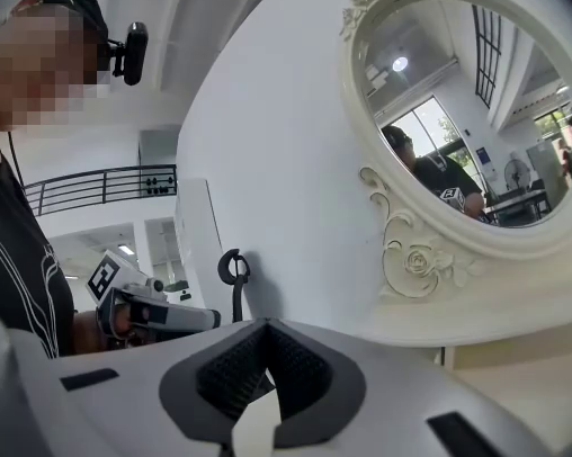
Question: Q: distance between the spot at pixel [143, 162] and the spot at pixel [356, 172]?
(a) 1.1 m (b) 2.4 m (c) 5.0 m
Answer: c

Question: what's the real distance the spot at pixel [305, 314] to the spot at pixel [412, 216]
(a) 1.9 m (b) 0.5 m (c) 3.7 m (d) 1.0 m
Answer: b

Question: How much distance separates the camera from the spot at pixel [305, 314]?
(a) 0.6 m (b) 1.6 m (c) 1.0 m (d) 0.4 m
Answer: a

